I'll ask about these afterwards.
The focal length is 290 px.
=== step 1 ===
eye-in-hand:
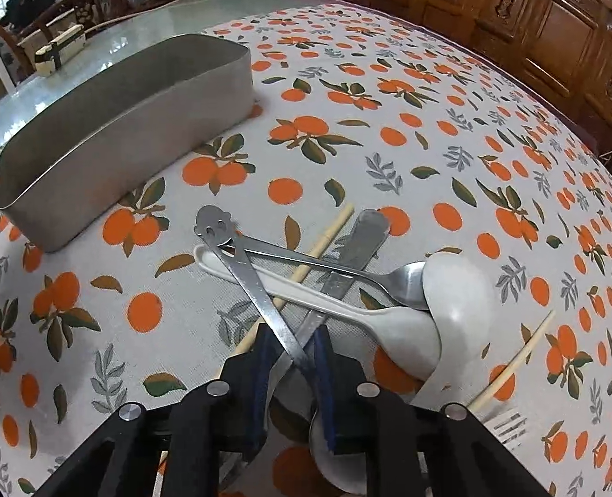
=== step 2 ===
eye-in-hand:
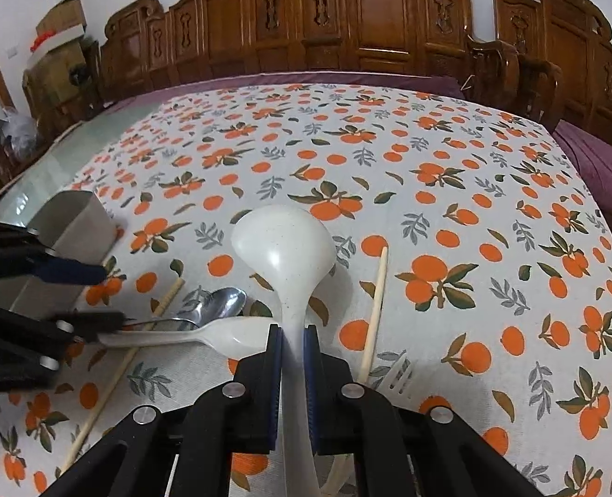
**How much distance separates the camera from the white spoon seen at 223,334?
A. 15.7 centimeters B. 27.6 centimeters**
A.

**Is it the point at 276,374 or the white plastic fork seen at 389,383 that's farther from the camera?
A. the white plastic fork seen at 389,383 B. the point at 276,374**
A.

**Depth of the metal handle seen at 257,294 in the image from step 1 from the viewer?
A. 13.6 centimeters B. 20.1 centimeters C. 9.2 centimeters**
A.

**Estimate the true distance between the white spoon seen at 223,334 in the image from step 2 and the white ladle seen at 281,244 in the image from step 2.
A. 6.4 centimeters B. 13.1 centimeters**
A.

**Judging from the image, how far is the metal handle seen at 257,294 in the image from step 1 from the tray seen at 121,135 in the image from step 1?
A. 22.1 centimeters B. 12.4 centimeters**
B.

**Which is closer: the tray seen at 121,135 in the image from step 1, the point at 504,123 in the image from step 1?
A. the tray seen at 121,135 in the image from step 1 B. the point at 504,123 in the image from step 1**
A.

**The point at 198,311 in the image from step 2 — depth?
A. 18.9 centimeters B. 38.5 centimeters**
A.

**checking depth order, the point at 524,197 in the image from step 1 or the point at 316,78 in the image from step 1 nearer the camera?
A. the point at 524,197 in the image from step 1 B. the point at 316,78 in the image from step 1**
A.

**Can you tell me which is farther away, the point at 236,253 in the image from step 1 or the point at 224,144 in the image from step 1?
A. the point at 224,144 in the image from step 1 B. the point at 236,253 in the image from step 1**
A.

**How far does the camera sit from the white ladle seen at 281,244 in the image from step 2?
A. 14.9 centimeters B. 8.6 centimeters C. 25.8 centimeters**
A.

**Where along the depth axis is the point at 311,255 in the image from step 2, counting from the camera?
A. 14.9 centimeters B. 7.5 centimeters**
A.

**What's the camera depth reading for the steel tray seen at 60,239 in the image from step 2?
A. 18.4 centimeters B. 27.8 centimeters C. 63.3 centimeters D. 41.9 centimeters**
A.

